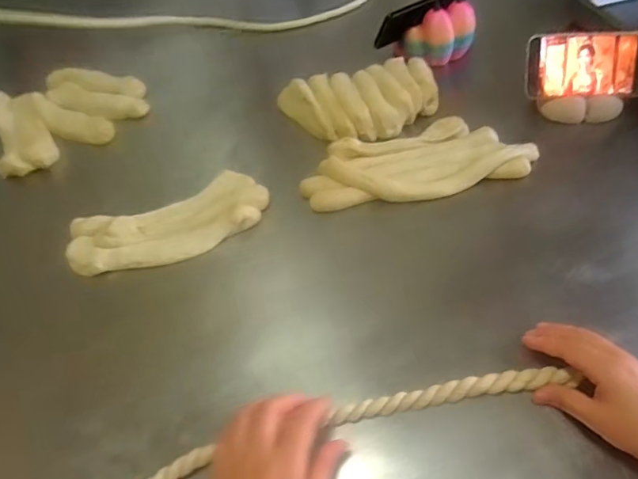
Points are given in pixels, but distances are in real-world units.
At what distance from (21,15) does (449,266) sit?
0.724 meters

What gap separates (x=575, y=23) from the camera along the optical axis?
83.7 centimetres

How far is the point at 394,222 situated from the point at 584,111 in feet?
1.028

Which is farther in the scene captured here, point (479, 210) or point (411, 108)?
point (411, 108)

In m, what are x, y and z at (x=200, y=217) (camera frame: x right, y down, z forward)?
(-0.125, -0.021, 0.591)

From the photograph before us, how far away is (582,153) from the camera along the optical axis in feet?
2.014

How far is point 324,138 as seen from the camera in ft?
2.233

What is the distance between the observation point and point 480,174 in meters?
0.587

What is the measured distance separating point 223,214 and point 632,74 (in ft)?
1.790

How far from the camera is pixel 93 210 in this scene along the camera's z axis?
72.9 cm

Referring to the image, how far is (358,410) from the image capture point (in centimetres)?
40.4

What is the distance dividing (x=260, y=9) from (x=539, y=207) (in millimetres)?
920

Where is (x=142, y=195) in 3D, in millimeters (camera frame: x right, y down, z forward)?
(-236, -55, 759)

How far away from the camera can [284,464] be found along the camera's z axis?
13.10 inches

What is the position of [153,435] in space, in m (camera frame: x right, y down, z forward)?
(-0.136, 0.165, 0.428)

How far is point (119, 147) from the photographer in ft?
2.444

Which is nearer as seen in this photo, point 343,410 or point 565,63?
point 343,410

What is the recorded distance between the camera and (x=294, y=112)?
2.337ft

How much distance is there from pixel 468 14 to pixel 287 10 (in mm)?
634

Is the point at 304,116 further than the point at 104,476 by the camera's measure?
Yes

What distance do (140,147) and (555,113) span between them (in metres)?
0.562

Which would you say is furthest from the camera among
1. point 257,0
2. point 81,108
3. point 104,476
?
point 257,0

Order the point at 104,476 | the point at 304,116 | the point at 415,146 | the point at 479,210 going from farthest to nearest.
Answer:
the point at 304,116
the point at 415,146
the point at 479,210
the point at 104,476
